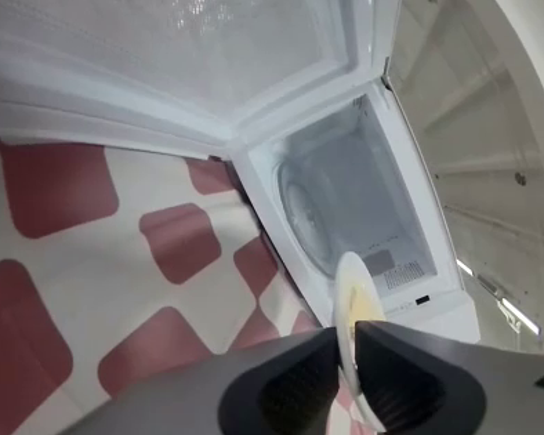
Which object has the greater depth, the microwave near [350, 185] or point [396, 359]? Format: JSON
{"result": "microwave near [350, 185]"}

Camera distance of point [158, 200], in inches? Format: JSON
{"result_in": 7.7}

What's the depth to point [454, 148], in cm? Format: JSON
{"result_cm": 268.4}

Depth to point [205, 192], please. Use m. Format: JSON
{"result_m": 0.258}

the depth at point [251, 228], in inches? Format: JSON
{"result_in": 12.2}

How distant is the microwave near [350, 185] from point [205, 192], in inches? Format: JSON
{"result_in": 13.8}

